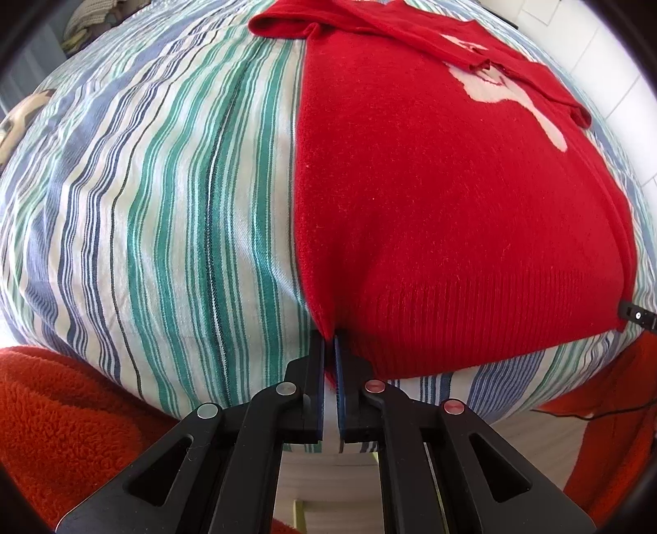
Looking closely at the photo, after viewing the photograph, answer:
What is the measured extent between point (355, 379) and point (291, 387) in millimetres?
22

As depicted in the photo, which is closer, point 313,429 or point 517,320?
point 313,429

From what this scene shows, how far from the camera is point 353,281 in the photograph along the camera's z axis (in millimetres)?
110

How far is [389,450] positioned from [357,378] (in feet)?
0.109

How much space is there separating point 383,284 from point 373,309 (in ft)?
0.037

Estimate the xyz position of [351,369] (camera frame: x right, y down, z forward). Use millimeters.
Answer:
(9, 35, 86)

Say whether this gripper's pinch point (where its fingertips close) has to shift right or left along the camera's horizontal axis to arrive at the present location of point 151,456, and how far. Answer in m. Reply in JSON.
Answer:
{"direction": "left", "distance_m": 0.045}

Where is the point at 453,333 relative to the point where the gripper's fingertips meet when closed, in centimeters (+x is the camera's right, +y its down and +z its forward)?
(6.0, -0.7, -2.6)

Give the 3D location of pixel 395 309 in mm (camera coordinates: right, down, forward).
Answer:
(30, 16, 105)

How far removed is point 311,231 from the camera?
4.29 inches

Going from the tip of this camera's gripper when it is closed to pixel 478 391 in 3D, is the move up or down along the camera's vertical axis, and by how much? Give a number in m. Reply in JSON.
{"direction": "down", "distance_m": 0.032}

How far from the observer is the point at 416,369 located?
0.372ft

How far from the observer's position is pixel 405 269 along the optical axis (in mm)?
106

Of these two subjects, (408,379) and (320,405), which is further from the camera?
(408,379)

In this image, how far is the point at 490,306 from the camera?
0.101 metres

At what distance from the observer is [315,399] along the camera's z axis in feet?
0.238

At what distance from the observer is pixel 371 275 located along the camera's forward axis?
10.9 centimetres

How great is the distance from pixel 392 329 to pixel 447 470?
0.219 ft

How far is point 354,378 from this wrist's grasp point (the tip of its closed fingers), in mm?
50

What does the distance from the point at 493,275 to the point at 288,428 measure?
107 mm

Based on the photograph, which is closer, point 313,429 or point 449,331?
point 313,429

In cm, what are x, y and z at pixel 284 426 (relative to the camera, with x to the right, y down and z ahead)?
(-1.2, 4.4, 6.3)

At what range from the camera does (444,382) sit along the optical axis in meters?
0.112

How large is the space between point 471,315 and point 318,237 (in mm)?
79

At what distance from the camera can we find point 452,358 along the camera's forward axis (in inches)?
4.26
